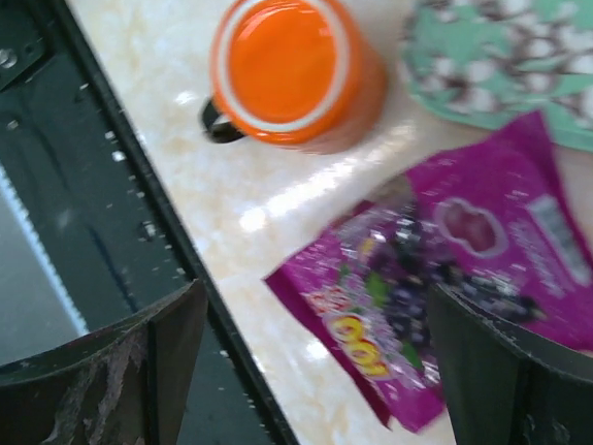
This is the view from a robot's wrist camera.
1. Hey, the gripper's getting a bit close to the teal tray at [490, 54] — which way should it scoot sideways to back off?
left
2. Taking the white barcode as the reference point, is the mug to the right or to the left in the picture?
left
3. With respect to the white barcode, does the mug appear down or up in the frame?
up
